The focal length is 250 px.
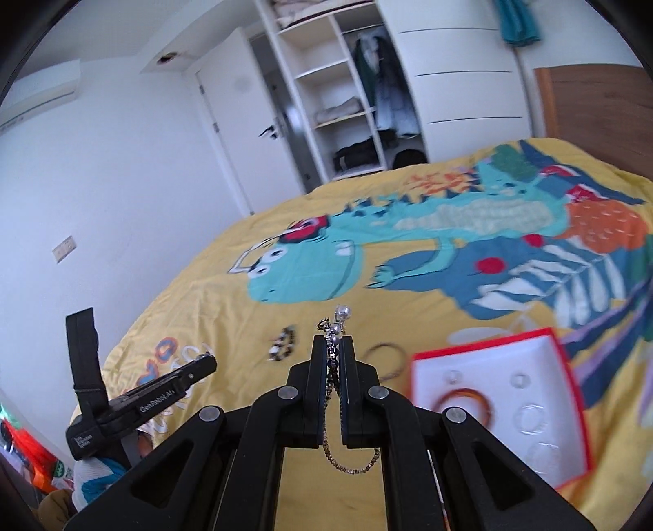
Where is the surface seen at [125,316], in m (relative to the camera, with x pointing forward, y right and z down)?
(1.254, -1.386, 0.252)

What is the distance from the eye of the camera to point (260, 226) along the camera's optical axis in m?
1.078

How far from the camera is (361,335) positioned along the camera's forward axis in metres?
0.403

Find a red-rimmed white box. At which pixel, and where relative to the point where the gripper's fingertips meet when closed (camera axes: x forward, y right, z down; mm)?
[416,368], offset (176, 110, 82)

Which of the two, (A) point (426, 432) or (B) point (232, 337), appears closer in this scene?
(A) point (426, 432)

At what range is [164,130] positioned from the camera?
150.0 centimetres

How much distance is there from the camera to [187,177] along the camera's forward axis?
1.799m

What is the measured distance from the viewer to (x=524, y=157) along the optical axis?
0.646 m

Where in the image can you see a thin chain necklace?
(334, 359)

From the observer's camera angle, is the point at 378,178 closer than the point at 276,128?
Yes

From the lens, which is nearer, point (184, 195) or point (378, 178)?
point (378, 178)

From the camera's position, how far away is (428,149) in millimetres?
1255

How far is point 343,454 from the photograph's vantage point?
0.248 meters

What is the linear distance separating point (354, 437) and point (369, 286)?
0.433 meters

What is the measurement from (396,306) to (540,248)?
338 millimetres

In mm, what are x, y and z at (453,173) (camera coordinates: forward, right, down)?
(847, 475, -412)

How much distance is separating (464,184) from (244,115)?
71.39 inches

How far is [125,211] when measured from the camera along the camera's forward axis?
127.8 centimetres

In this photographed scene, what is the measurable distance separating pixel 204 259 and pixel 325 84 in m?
1.620

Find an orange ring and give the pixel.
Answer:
(463,398)
